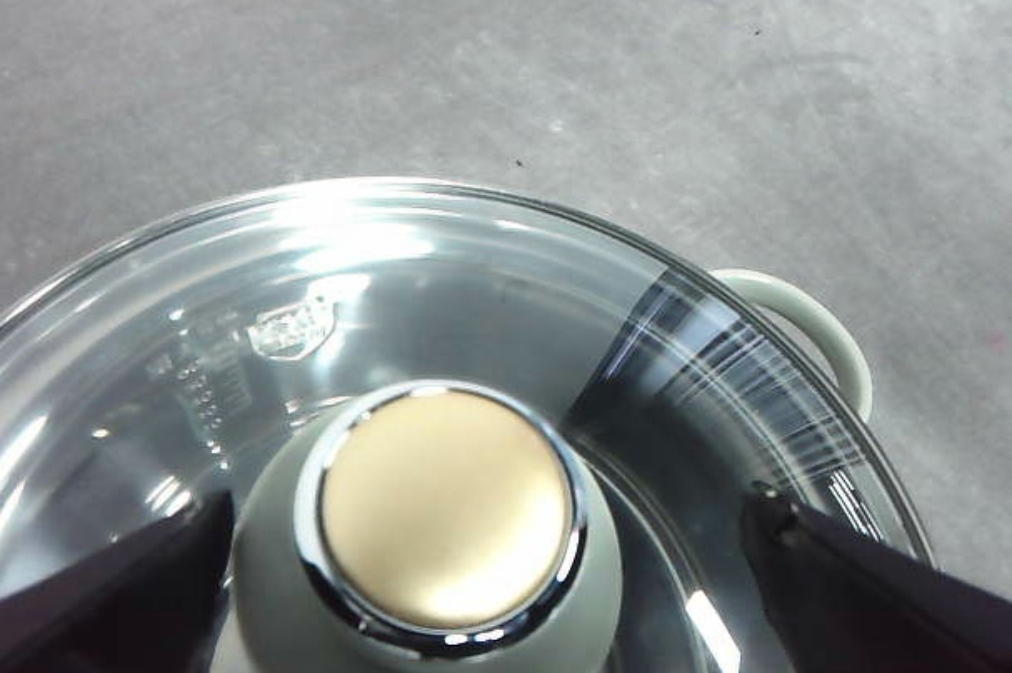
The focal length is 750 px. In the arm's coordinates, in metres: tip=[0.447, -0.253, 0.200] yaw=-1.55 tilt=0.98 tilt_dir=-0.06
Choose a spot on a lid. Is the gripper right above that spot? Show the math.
Lid: at (147, 382)
Spot straight below the gripper: (489, 510)
Offset right in the picture ≈ -0.086 m
Offset up in the picture ≈ 0.058 m
Picture right, in the arm's axes = (cos(yaw), sin(yaw)) = (cos(-1.55), sin(-1.55)) = (0.021, -1.000)
Picture up, in the arm's axes = (-sin(yaw), cos(yaw)) = (1.000, 0.021)
Move = offset right × picture right + offset up × picture up = -0.086 × (0.021, -1.000) + 0.058 × (1.000, 0.021) = (0.056, 0.087) m
Goal = tip + move = (0.447, -0.253) + (0.056, 0.087) = (0.503, -0.166) m
Length of the move = √(0.056² + 0.087²) = 0.103 m
Lined up (within 0.02 m)? 0.103 ≥ 0.02, so no
